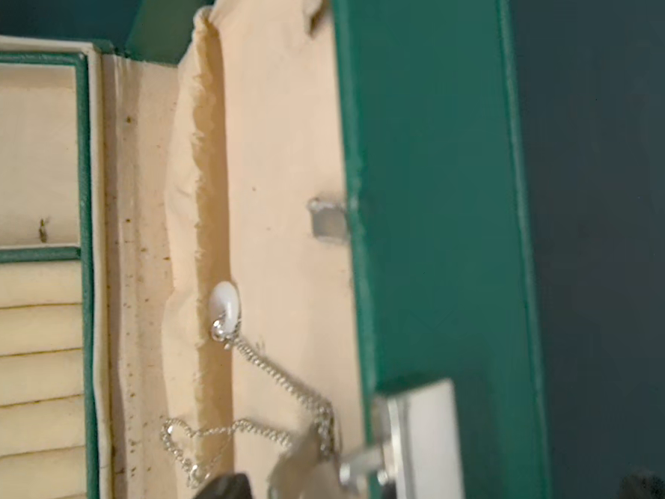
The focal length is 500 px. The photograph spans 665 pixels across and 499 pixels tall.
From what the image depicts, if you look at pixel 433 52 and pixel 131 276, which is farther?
pixel 131 276

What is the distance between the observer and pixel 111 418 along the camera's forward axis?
0.667 feet

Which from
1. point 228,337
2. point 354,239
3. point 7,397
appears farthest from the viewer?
point 7,397

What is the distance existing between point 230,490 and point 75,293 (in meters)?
0.13

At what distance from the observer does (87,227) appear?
0.656 ft

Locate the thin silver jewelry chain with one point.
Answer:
(274, 373)

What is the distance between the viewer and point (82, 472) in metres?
0.20

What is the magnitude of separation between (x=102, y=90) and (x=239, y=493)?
0.15 metres

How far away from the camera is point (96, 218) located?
0.20 meters

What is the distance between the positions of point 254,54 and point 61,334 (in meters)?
0.13

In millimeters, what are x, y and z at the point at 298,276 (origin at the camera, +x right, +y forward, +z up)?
(-6, 113, -5)

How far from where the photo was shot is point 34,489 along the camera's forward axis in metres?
0.20

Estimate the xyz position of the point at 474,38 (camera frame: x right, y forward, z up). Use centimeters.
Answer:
(2.2, 7.3, 3.0)

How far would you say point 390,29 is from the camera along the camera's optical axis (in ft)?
0.23

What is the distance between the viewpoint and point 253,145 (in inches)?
5.16

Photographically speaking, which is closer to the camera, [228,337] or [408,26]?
[408,26]

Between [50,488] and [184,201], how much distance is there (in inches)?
4.59

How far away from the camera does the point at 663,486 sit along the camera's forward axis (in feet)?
0.28
